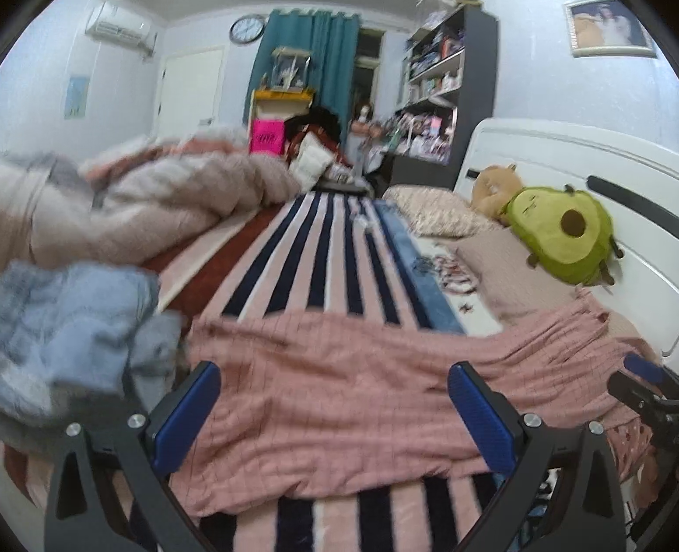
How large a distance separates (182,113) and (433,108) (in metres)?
2.794

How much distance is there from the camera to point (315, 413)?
0.254 m

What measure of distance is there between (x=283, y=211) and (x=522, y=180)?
1007 mm

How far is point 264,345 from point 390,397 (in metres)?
0.168

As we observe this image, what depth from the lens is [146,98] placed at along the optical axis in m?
2.062

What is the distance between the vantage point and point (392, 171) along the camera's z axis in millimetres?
1450

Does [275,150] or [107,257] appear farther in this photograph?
[275,150]

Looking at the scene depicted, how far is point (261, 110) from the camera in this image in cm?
238.9

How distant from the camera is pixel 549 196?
23.22 inches

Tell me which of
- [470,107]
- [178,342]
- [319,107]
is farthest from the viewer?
[319,107]

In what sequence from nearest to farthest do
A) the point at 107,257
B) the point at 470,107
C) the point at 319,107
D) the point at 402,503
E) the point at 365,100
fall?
the point at 402,503 → the point at 107,257 → the point at 470,107 → the point at 319,107 → the point at 365,100

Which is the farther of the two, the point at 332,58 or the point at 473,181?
the point at 332,58

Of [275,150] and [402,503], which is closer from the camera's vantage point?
[402,503]

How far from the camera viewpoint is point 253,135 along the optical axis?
2.409 metres

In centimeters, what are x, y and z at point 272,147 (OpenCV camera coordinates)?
(-68.0, -131.8, 246.9)

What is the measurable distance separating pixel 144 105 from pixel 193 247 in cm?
316.2

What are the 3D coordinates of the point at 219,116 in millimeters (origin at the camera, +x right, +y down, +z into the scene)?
(-1377, -1866, 2483)

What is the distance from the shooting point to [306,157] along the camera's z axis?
6.091 ft

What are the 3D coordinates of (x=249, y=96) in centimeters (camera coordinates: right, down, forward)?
(-95.8, -194.8, 231.5)

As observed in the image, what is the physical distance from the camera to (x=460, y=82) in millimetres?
1177

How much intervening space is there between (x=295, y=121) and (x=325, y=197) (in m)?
1.132

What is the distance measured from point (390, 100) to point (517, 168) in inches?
87.09

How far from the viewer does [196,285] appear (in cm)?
47.3
